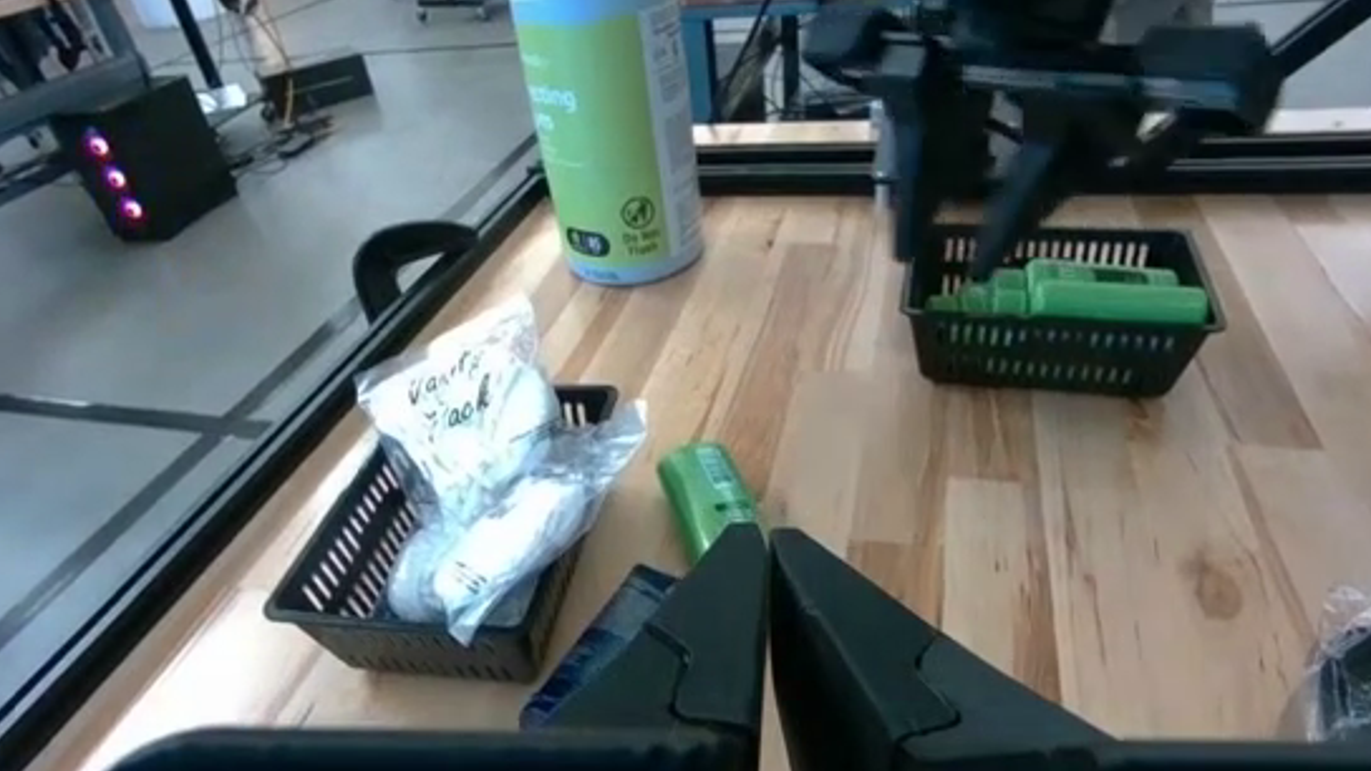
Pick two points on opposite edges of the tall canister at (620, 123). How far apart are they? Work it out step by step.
Real size ~ 10.7 cm
Endpoints: (537, 134), (690, 115)
Apparent size = sqrt((690 - 537)**2 + (134 - 115)**2) = 154 px
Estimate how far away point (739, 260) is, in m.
0.631
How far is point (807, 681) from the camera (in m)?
0.080
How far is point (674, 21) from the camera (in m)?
0.529
